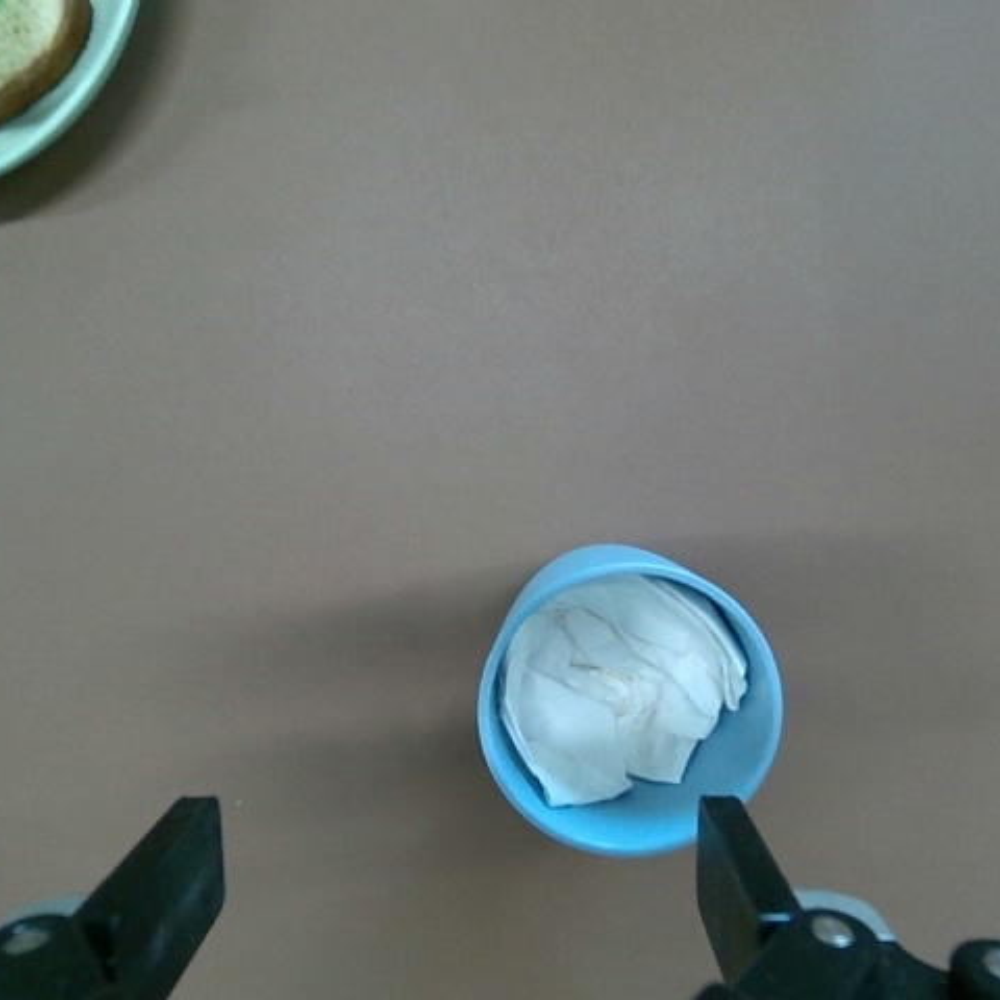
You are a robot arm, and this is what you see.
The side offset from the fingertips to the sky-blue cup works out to 4.8 centimeters right.
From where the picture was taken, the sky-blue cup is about 22.6 centimeters away.
